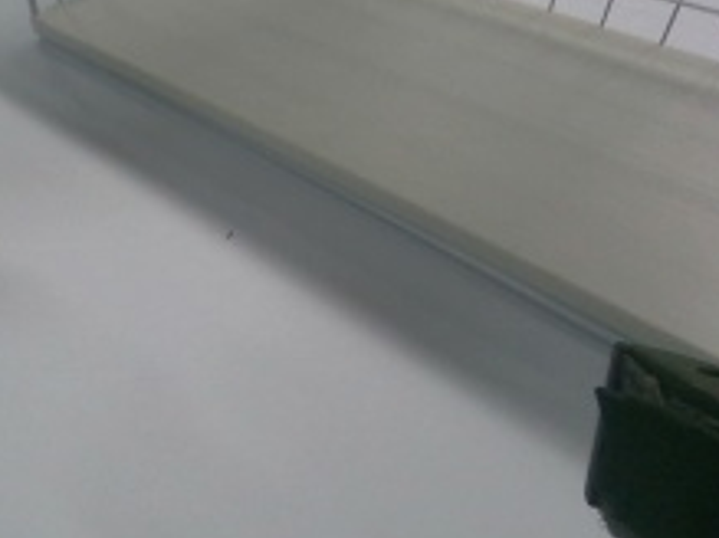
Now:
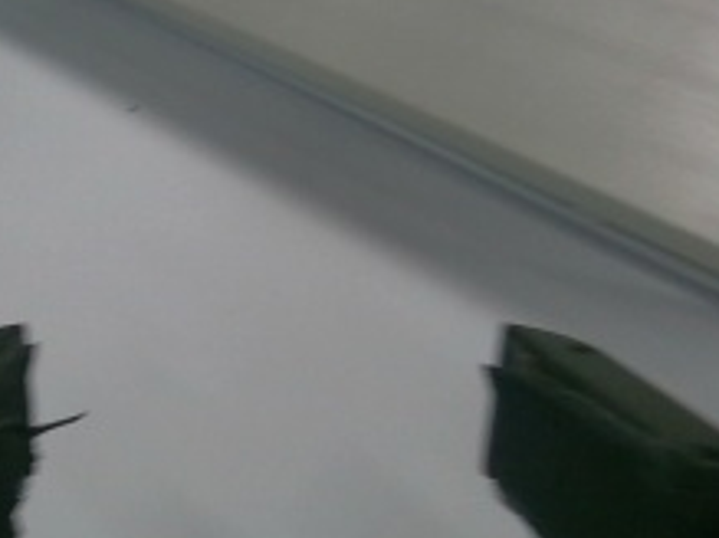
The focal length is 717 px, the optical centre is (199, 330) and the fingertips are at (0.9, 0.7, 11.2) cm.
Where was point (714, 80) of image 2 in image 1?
out of view
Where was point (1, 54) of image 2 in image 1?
[109, 173]
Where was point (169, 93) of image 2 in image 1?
[264, 220]
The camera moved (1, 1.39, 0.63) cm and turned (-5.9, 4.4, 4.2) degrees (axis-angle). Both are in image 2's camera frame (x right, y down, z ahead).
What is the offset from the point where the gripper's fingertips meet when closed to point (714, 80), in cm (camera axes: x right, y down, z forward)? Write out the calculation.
In image 1: out of view, so can't triangulate
Depth by eye ~ 22.8 cm
Right of the camera ~ 16.6 cm
Down from the camera ~ -8.1 cm
Offset = (right, down, depth) - fingertips = (16.6, -8.1, 22.8) - (0.9, 0.7, 11.2) = (15.7, -8.8, 11.6) cm
Between the fingers? no
